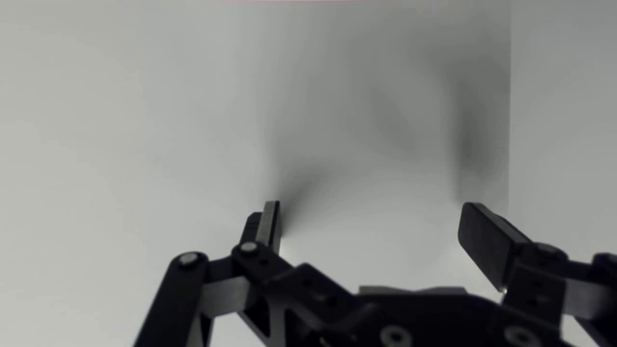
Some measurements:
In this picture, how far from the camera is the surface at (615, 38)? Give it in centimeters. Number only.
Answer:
48.6
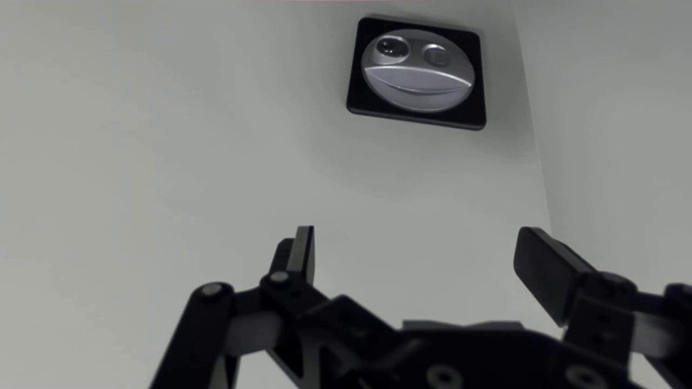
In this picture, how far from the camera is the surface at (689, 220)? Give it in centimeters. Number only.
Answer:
33.0
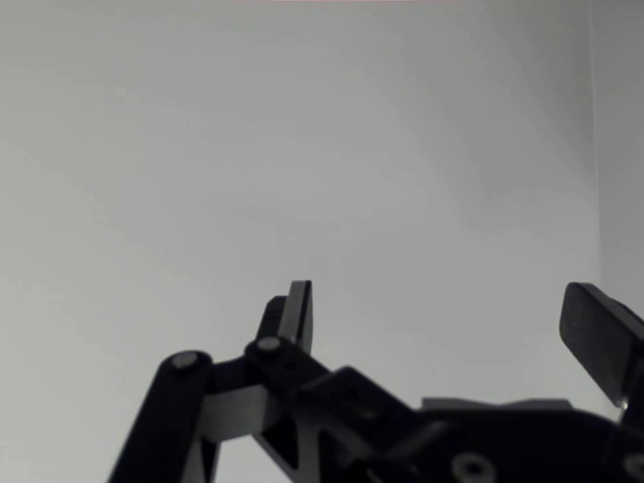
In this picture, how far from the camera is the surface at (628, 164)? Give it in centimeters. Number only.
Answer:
59.6
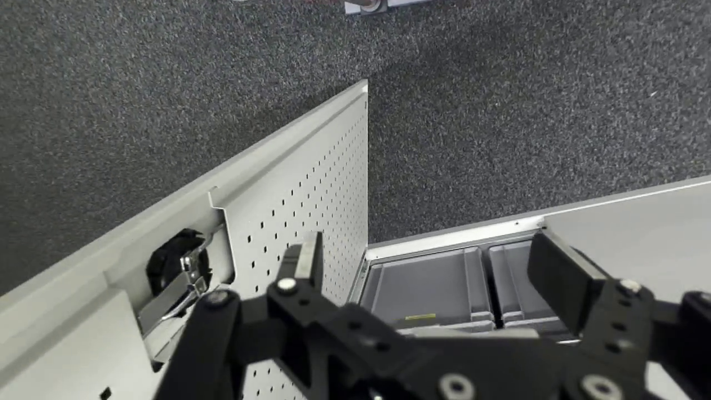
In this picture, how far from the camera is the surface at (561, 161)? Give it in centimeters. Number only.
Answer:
121.3
